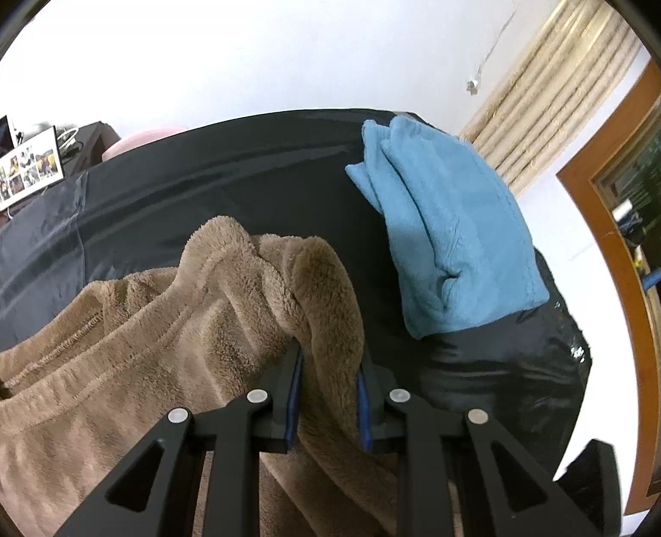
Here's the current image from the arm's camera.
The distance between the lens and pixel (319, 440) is 91 millimetres.
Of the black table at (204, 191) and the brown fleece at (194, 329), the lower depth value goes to the brown fleece.
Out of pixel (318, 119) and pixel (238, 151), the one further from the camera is pixel (318, 119).
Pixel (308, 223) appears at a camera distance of 256 millimetres.
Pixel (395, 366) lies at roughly 211 millimetres from the camera.
